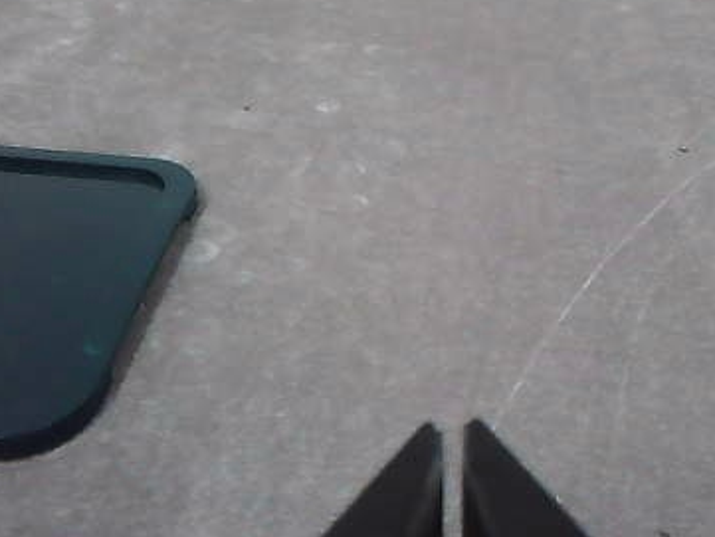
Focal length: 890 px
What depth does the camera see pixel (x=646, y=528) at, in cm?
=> About 25.4 centimeters
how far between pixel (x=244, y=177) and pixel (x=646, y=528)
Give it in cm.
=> About 22.8 centimeters
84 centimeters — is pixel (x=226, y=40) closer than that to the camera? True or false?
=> True
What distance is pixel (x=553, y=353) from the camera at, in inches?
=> About 12.3 inches
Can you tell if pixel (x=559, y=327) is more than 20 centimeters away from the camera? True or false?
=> True
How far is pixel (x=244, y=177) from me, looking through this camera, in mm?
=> About 399 millimeters
